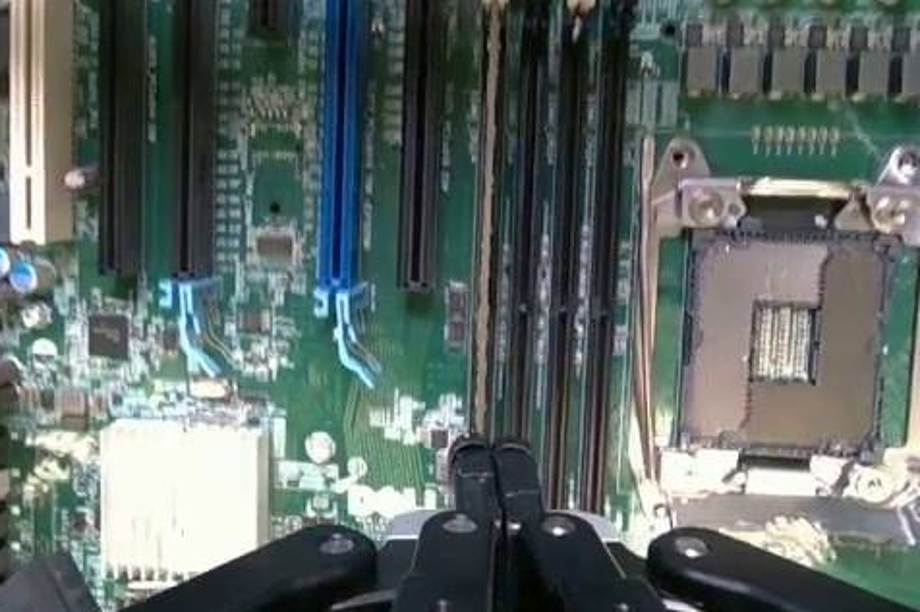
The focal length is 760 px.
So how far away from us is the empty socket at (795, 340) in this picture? 195 millimeters
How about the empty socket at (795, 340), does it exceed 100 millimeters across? no
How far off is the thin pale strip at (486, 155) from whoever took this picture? 197 millimeters
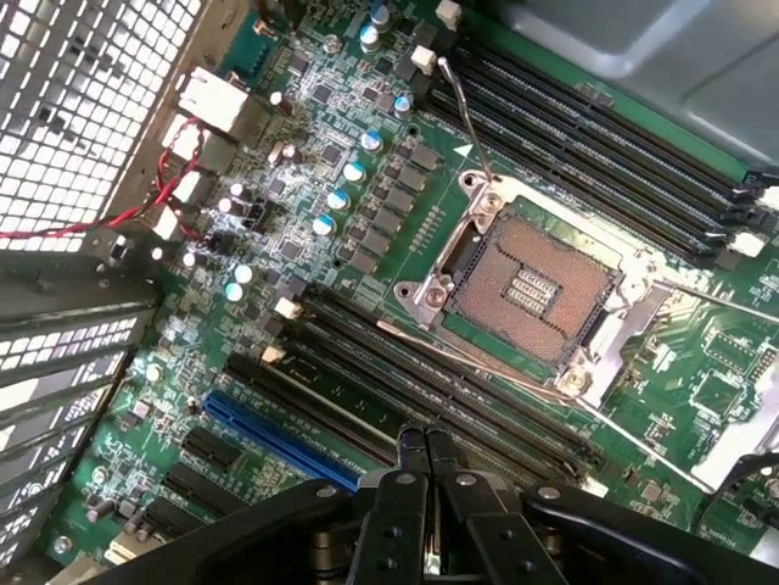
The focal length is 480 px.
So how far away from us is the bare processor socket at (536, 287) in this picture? 207 millimeters
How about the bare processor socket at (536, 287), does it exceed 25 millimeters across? yes
